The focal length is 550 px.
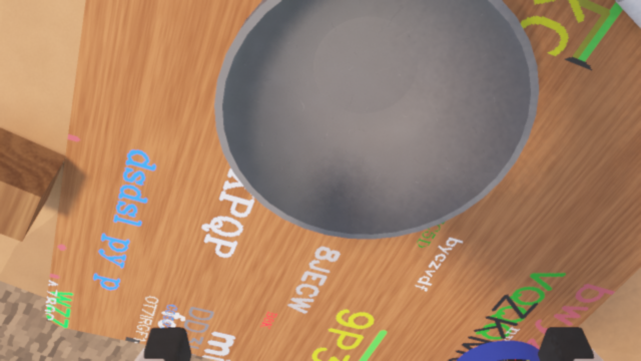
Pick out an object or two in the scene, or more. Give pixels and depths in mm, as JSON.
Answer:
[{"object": "cube", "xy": [24, 182], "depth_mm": 258}, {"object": "bowl", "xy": [375, 109], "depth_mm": 265}]

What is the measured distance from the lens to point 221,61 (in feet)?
0.831

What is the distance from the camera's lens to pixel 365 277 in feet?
1.125

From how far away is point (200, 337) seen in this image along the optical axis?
0.377 m

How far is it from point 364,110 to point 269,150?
51 millimetres

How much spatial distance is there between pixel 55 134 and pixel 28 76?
0.032 m

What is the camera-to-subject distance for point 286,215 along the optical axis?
24.2 cm

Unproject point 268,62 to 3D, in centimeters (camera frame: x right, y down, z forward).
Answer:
(-2.2, -5.1, 23.8)

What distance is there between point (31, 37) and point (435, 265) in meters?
0.249

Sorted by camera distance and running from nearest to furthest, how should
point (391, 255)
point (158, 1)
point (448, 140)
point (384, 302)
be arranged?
point (158, 1) < point (448, 140) < point (391, 255) < point (384, 302)

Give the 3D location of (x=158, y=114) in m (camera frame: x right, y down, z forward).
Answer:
(-0.080, -0.032, 0.270)

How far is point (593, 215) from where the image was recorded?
1.031ft

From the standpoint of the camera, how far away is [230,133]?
22.3 centimetres

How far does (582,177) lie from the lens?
29.8 cm

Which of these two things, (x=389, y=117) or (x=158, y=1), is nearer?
(x=158, y=1)

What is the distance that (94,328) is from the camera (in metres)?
0.369

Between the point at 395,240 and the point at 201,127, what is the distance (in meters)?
0.130

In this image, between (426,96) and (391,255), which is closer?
(426,96)
